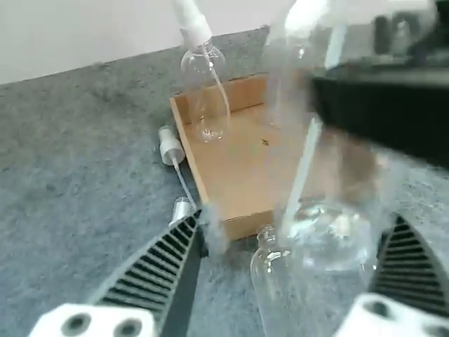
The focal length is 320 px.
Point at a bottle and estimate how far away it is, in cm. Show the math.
Position in the image: (278, 302)
Opposite edges: (254, 287), (291, 279)
Apparent size = sqrt((291 - 254)^2 + (287 - 279)^2) = 38 px
Physical size: about 3.0 cm
Depth = focal length * physical size / apparent size = 320 * 3.0 / 38 = 25.3 cm
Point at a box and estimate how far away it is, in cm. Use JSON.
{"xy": [233, 168], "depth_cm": 31.1}
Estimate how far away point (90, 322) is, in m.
0.07
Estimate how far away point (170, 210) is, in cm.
28.9
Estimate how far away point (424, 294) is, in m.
0.08
